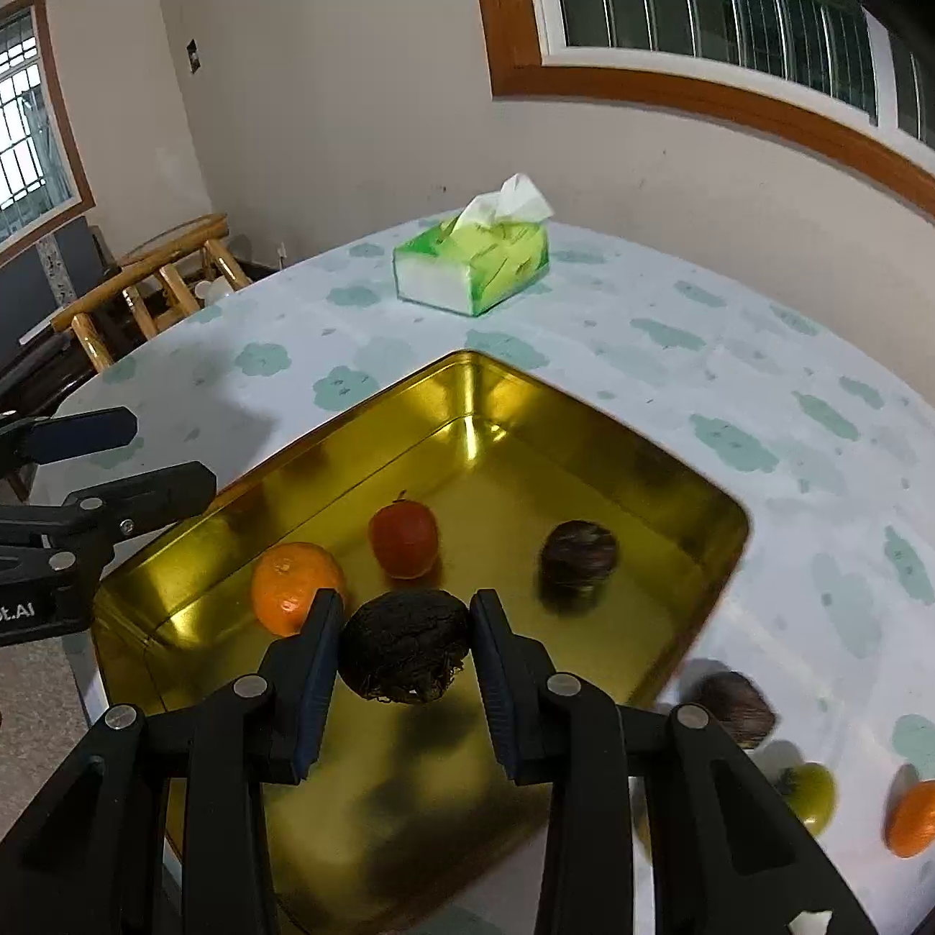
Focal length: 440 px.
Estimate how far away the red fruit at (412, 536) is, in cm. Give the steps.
Real size: about 3.0 cm
Endpoints: (371, 549), (438, 529)
Apparent size = sqrt((438 - 371)^2 + (549 - 529)^2) = 70 px
Distance from the camera = focal length * real size / apparent size = 440 * 3.0 / 70 = 18.9 cm
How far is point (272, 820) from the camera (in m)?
0.132
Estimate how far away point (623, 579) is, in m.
0.182
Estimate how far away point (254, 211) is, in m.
1.745
